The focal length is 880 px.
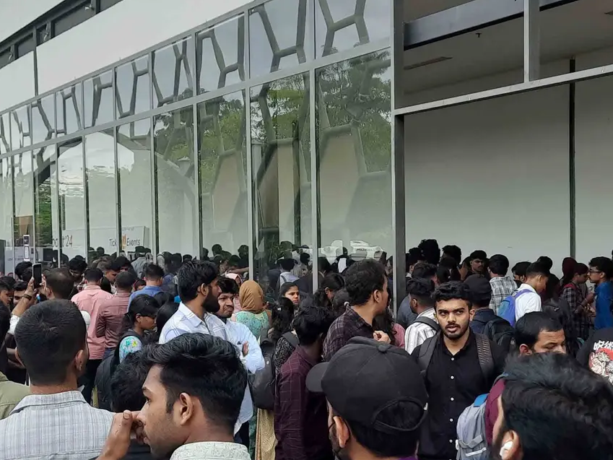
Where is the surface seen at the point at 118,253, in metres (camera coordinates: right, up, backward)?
(-3.00, -0.38, -14.08)

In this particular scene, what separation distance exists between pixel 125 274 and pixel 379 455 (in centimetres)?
616

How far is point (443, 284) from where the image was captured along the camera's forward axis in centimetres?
509

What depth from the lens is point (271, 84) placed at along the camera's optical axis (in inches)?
400

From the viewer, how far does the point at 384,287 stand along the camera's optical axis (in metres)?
5.35

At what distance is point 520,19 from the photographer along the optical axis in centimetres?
1032

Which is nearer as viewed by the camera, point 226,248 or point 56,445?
point 56,445

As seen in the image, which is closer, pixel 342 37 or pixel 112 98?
pixel 342 37

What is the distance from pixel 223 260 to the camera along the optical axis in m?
11.2

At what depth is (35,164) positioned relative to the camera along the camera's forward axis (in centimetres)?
1705

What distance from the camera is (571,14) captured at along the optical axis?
10986 millimetres

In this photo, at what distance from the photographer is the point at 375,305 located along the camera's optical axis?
5.22 metres

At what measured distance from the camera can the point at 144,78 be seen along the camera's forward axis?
42.7 ft

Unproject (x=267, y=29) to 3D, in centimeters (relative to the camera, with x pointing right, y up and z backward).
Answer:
(-45, 230, -1019)

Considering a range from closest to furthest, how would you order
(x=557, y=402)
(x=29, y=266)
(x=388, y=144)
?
(x=557, y=402) → (x=388, y=144) → (x=29, y=266)

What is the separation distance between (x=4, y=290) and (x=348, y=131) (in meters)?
3.88

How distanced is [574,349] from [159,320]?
3.13m

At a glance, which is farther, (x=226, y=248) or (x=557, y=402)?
(x=226, y=248)

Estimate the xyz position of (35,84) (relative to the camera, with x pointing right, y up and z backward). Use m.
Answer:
(-5.21, 2.80, -17.03)

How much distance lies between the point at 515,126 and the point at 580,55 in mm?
1596

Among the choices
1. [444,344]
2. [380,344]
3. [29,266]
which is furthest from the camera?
[29,266]

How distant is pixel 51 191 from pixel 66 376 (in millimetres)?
14206

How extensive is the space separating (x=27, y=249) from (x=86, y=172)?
11.9 ft
